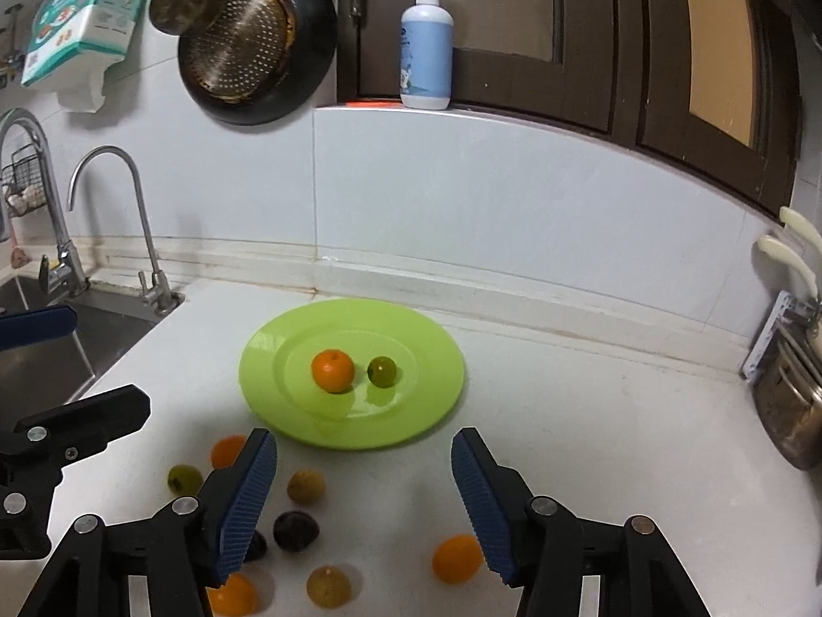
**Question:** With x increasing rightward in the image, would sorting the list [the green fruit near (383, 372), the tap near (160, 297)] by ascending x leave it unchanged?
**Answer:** No

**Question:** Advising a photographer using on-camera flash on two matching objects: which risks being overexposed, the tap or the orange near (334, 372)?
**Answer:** The orange

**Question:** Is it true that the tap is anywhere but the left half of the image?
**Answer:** No

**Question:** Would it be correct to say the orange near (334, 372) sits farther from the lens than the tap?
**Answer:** No

